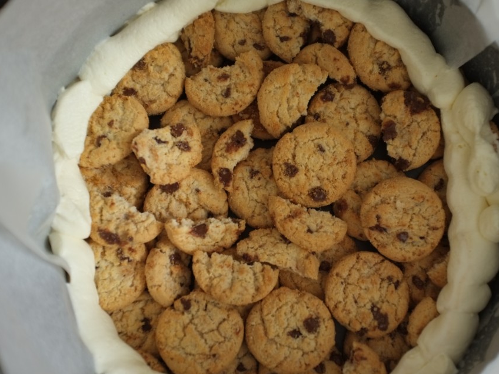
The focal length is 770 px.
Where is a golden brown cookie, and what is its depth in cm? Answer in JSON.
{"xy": [199, 336], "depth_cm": 39.3}
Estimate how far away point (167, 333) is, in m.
0.392
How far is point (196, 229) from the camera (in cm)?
40.2
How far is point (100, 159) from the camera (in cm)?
40.3
